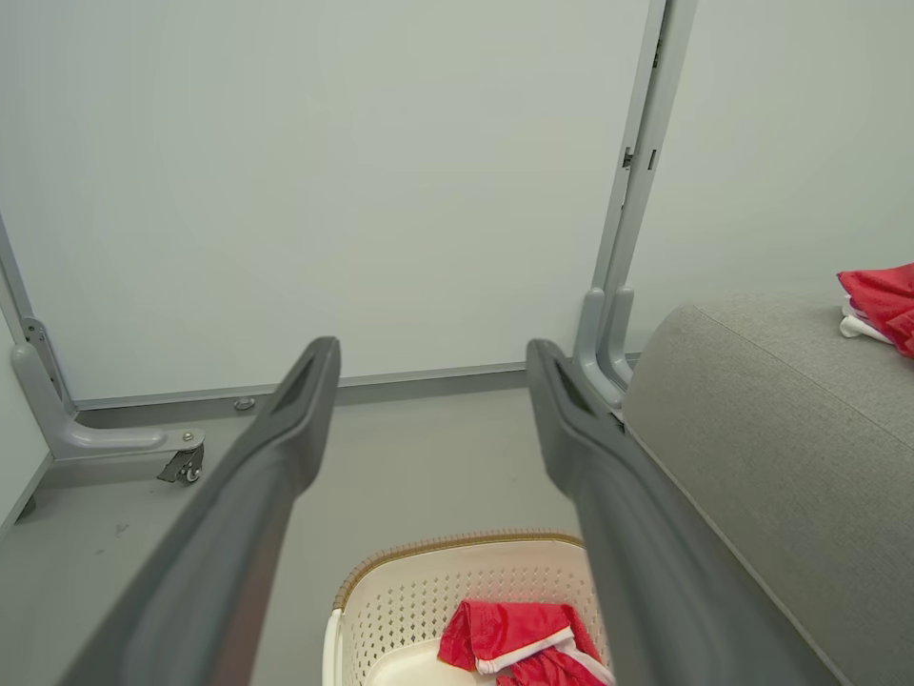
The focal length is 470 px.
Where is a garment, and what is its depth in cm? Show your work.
Location: (522, 636)
Endpoints: (440, 641), (594, 647)
Apparent span = sqrt((594 - 440)**2 + (647 - 641)**2) = 154 px
Actual span ~ 16.3 cm
Distance from the camera = focal length * actual span / apparent span = 470 * 16.3 / 154 = 49.7 cm
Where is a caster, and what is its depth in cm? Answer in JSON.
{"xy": [184, 470], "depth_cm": 69.3}
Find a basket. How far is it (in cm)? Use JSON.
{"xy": [407, 584], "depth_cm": 47.5}
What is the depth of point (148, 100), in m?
0.585
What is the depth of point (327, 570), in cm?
60.0
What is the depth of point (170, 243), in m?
0.673
